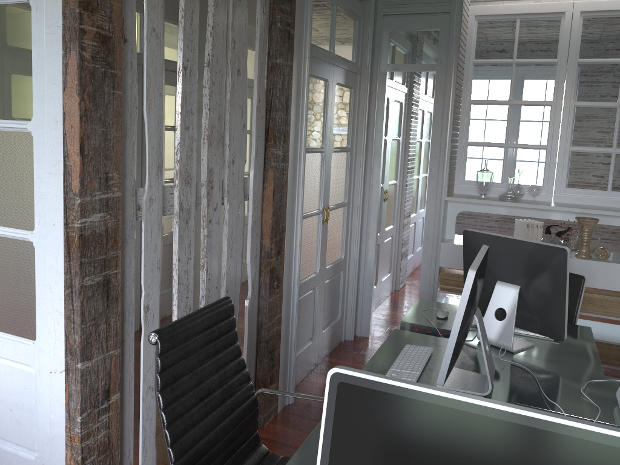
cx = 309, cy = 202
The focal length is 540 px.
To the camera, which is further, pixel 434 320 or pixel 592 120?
pixel 592 120

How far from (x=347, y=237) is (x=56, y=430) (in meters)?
2.49

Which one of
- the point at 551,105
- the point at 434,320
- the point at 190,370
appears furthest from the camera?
the point at 551,105

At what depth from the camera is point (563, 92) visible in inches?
156

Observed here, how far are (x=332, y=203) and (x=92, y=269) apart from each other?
230cm

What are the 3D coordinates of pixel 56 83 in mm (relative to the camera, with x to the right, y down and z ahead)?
(-925, -435, 1956)

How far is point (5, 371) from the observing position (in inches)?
88.8

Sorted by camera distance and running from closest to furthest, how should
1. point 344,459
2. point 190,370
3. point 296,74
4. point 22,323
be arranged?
1. point 344,459
2. point 190,370
3. point 22,323
4. point 296,74

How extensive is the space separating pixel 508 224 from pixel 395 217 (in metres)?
2.69

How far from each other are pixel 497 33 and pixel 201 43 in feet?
7.87

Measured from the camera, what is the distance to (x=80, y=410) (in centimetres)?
170

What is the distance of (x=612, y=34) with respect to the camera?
382cm

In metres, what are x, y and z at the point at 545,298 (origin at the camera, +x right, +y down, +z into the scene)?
(0.99, 0.40, 2.26)

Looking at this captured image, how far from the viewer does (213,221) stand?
2.38 meters

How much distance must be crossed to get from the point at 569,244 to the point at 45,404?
334cm

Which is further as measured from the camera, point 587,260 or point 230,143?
point 587,260

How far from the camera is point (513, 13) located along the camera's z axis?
4.03m

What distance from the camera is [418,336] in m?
2.43

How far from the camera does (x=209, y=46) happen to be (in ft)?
7.34

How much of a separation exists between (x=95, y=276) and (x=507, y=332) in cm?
168

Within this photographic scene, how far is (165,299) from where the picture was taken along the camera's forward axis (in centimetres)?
457

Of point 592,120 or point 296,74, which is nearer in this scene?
point 296,74

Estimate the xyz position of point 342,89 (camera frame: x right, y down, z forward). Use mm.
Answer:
(233, -796, 3787)
